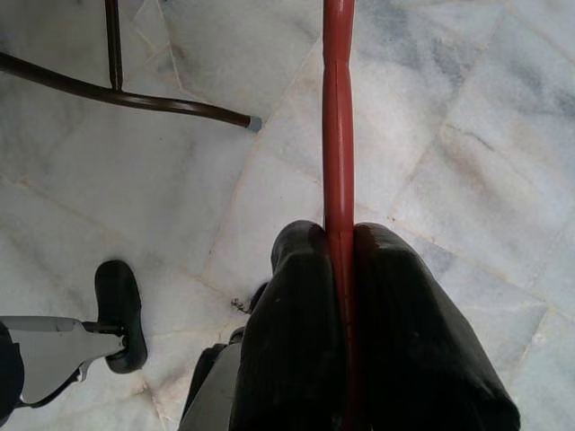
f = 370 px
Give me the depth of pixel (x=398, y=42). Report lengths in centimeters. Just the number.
63.2
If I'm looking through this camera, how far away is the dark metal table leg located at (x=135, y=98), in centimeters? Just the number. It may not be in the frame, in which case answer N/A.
45.2
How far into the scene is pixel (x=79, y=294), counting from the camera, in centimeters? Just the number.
61.7
